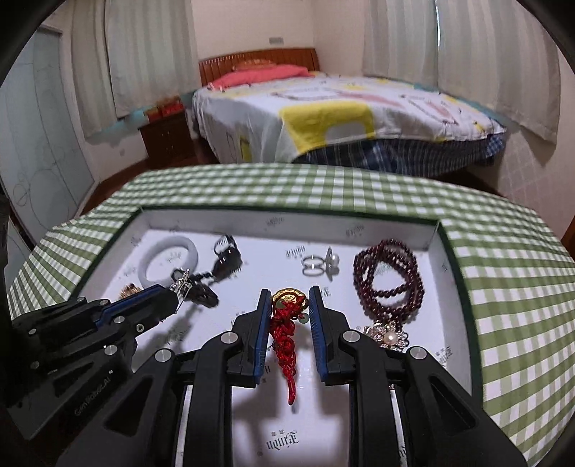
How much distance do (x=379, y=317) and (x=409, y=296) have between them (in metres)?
0.032

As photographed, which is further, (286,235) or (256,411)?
(286,235)

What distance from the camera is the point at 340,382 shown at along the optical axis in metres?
0.065

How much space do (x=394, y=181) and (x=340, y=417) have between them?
318 mm

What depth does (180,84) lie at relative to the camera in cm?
155.9

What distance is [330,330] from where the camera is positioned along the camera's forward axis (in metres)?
0.084

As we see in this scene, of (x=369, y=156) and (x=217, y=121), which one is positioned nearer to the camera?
(x=369, y=156)

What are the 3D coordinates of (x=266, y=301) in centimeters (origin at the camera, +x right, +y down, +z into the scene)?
(-1.2, 3.1, 10.8)

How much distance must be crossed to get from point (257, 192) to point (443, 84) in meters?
1.630

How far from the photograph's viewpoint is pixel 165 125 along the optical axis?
1.548 metres

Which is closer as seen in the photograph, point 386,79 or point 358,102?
point 358,102

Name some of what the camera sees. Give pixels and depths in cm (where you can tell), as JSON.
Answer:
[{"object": "pearl brooch", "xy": [386, 332], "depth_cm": 12.7}, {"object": "red knotted tassel", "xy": [283, 331], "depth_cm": 11.7}, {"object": "dark red bead bracelet", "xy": [388, 276]}]

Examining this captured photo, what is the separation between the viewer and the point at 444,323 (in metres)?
0.126

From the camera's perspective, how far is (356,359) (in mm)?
67

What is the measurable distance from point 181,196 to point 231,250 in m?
0.216

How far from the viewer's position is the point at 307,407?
0.105m

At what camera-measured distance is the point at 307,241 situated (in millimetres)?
204

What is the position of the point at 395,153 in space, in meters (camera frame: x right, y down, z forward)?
(0.267, -0.222, 0.482)
